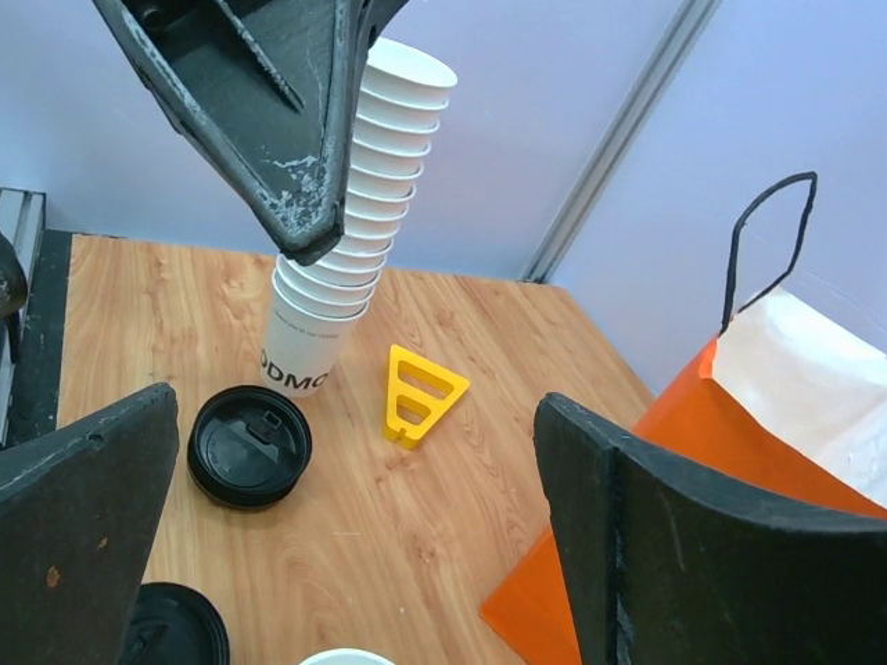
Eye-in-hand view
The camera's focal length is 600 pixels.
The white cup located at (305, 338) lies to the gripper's left.
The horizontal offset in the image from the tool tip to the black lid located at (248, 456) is 0.094 meters to the left.
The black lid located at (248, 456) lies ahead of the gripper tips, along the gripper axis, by 0.133 meters.
